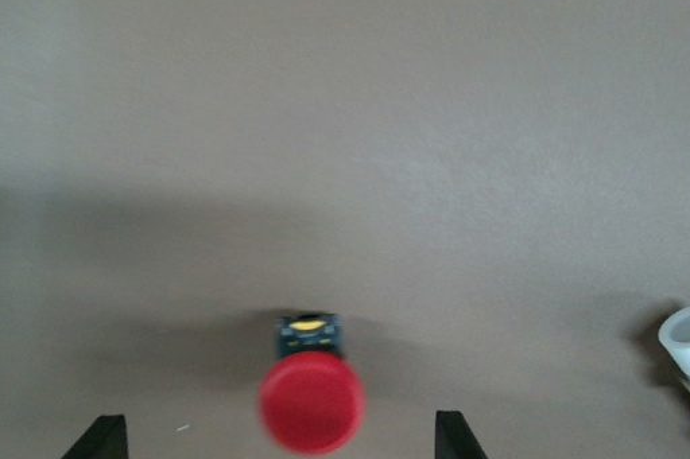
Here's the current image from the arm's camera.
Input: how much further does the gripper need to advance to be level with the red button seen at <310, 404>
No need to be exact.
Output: 3 cm.
